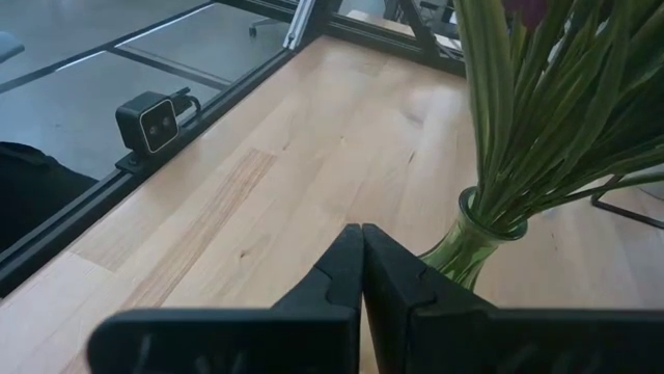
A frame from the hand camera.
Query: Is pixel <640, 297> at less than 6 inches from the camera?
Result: No
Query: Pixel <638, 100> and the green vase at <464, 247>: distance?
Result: About 4.0 inches
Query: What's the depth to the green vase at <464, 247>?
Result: About 7.1 inches
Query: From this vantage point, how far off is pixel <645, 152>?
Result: About 4.3 inches
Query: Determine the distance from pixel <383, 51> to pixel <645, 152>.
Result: About 21.8 inches
